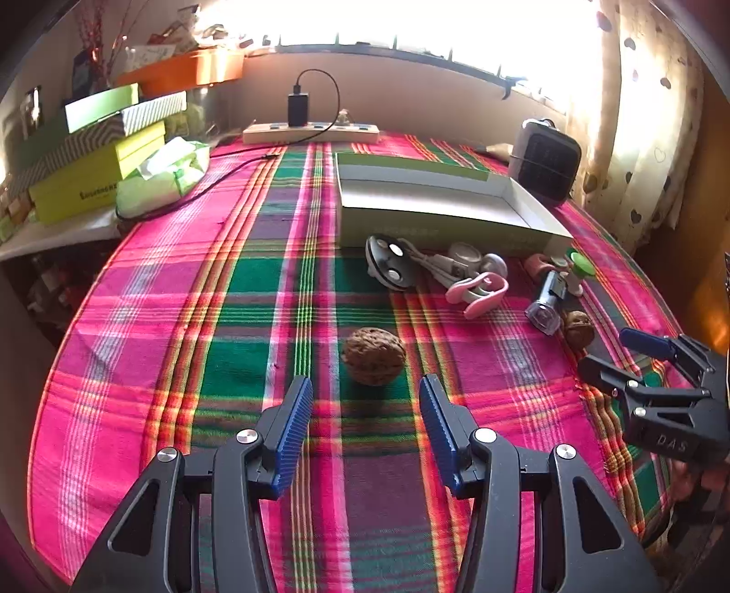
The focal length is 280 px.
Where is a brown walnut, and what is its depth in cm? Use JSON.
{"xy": [374, 356], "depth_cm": 12.7}
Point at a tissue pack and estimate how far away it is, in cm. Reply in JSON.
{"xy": [159, 178], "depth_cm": 22.1}
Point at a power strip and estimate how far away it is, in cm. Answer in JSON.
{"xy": [310, 132], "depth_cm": 42.4}
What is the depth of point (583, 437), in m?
0.125
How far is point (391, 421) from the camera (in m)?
0.131
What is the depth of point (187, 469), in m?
0.060
